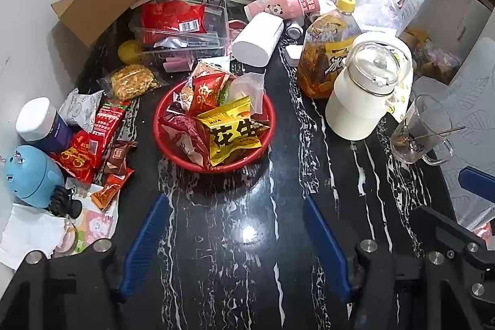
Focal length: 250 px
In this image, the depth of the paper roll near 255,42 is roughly 47 centimeters.
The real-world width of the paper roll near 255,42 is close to 8 centimeters.
